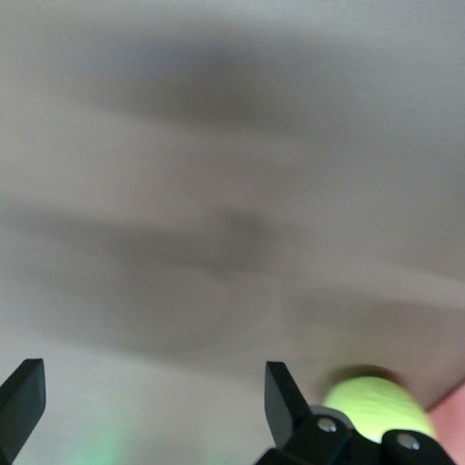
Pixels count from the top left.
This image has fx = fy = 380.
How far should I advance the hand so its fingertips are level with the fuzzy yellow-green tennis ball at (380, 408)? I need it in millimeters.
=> 68
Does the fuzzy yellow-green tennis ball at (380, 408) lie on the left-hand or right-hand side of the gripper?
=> right
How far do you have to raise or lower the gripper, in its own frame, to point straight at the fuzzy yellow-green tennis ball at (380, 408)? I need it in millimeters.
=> 62 down
